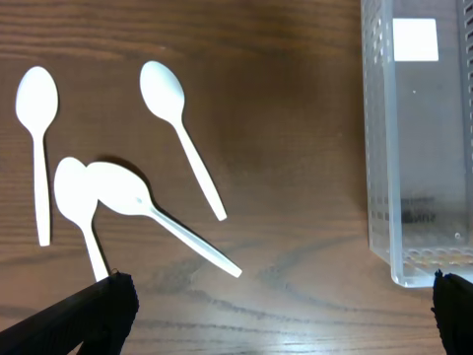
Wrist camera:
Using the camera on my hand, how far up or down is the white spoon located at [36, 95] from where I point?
1 cm up.
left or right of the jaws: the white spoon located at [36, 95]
Left.
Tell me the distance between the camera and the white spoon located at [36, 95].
30 cm.
